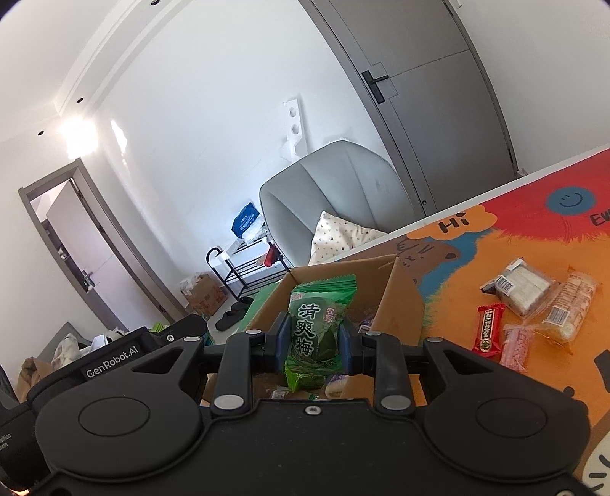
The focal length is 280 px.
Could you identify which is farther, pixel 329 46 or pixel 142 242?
pixel 142 242

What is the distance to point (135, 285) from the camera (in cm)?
248.0

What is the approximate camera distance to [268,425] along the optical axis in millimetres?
50

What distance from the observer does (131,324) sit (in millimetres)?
2780

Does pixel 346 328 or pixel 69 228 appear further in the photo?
pixel 69 228

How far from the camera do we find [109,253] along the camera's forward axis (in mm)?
2331

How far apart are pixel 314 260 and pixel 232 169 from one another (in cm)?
146.2

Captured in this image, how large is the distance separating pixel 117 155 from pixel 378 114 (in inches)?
89.29

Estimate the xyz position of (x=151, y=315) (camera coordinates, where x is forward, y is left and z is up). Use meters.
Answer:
(2.658, 1.737, -0.687)

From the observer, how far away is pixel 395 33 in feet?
4.341

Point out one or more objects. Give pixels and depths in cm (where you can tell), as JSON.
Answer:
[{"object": "pink packet", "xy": [516, 347], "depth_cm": 19.4}, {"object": "red bar", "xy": [489, 330], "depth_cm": 22.9}, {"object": "white-wrapped pack", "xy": [519, 282], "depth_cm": 23.9}, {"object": "green plum candy packet", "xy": [315, 328], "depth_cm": 12.1}, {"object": "clear cracker pack", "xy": [570, 307]}, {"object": "colourful mat", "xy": [534, 237], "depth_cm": 30.5}]

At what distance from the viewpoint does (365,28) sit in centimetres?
134.3

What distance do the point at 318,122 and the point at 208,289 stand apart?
173.4 centimetres

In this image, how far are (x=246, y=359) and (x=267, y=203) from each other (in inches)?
32.68

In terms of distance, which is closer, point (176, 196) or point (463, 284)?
point (463, 284)

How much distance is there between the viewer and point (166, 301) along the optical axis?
2595mm

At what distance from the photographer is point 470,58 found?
4.242ft

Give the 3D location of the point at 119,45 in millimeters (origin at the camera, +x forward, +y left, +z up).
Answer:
(1432, 1575, 1678)
